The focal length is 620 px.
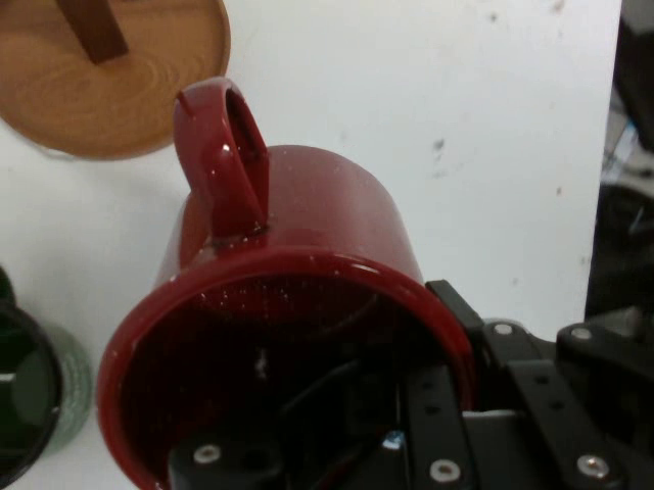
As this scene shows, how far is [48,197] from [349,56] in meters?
0.202

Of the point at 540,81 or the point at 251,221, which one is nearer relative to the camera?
the point at 251,221

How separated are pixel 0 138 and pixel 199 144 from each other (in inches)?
11.19

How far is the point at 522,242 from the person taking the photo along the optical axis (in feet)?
1.267

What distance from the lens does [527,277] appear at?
1.257 feet

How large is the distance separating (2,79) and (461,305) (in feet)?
1.022

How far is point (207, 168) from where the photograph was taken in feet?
0.432

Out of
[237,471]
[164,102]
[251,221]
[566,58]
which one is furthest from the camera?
[566,58]

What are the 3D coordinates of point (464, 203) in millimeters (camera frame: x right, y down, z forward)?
(85, -25, 387)

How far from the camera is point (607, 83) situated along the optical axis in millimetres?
410

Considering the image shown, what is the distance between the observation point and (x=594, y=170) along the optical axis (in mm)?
399

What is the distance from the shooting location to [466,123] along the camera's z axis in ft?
1.298

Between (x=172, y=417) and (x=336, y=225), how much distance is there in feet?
0.245

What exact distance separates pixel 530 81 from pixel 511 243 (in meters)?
0.109

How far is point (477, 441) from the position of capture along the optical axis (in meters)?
0.109

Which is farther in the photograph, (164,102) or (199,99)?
(164,102)

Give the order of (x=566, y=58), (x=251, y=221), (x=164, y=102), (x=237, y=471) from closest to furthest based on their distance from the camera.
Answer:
1. (x=237, y=471)
2. (x=251, y=221)
3. (x=164, y=102)
4. (x=566, y=58)

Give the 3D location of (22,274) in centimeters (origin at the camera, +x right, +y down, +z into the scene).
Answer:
(-17.2, 1.7, 35.2)

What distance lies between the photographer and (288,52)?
1.287 ft

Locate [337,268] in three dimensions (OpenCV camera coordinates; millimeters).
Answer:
(2, 5, 132)

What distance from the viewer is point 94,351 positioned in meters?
0.351

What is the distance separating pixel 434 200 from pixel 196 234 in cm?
25.7
